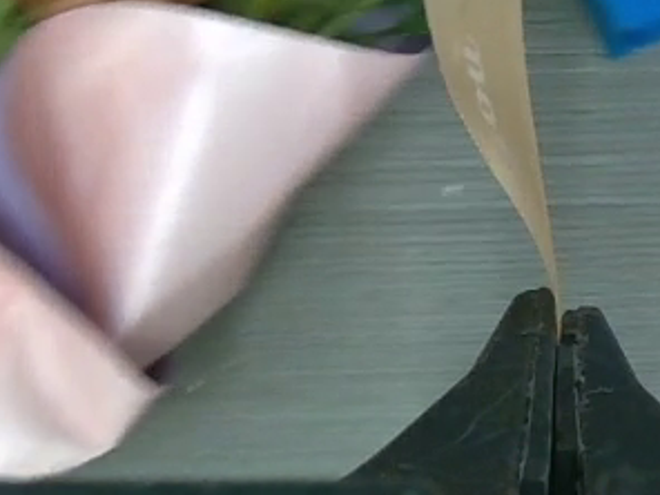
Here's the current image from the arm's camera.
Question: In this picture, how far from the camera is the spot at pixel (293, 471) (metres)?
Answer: 0.323 m from the camera.

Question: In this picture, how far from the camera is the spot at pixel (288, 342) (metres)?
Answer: 0.327 m from the camera.

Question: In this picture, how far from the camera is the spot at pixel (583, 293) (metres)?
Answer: 0.311 m from the camera.

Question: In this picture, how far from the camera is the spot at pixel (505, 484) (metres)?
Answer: 0.078 m from the camera.

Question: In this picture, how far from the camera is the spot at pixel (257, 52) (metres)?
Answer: 0.247 m from the camera.

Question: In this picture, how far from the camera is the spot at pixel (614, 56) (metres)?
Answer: 0.315 m from the camera.

